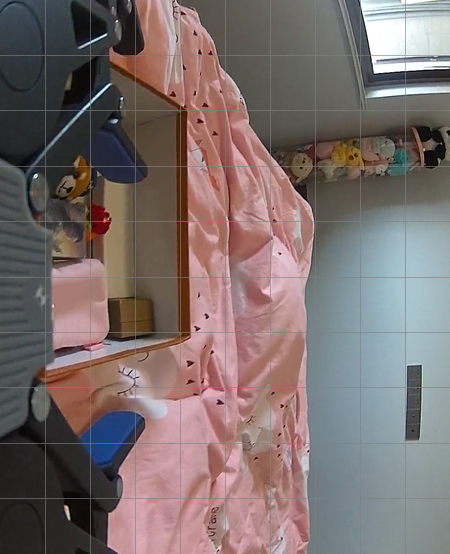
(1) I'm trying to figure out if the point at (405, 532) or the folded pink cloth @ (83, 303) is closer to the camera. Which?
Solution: The folded pink cloth @ (83, 303)
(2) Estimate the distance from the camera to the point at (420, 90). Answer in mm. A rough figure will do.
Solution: About 1537 millimetres
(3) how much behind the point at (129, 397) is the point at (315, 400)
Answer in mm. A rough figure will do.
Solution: About 1468 millimetres
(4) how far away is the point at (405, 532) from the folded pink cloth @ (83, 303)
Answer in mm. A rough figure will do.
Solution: About 2175 millimetres
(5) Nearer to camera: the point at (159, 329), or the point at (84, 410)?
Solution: The point at (84, 410)
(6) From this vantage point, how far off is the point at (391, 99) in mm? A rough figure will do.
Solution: About 1639 millimetres
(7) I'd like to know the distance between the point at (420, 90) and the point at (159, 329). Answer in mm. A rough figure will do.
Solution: About 1922 millimetres
